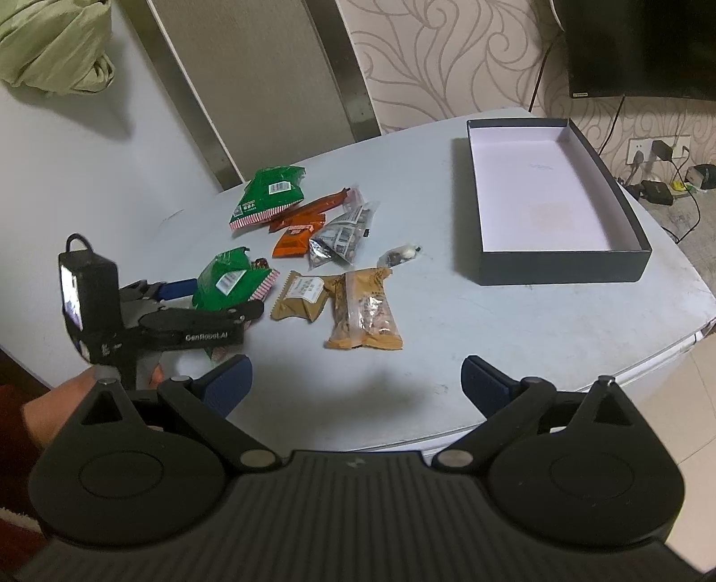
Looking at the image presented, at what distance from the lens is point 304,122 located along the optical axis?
62.6 centimetres

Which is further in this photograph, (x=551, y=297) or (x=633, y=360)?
(x=551, y=297)

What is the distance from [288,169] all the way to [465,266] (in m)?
0.31

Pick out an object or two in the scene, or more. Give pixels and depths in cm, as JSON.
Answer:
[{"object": "black box", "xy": [625, 261], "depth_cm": 22.7}]

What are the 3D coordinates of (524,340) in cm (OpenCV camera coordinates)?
(13.7, 4.9, 24.6)

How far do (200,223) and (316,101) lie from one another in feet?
1.07

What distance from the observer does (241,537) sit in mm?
35

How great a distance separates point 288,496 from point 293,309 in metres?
0.29

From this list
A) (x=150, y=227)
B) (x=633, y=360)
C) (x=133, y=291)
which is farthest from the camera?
(x=150, y=227)

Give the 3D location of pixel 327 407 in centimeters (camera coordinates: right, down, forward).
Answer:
(-2.4, 10.3, 25.9)

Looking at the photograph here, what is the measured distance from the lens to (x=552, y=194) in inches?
13.56

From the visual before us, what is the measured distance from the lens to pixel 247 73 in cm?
53.6

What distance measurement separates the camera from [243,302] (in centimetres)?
30.5

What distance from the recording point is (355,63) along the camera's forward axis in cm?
52.9

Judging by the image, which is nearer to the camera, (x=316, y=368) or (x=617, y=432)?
(x=617, y=432)

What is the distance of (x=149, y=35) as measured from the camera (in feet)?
1.41

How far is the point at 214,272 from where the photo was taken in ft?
1.06

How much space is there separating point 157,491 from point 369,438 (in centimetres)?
21.3
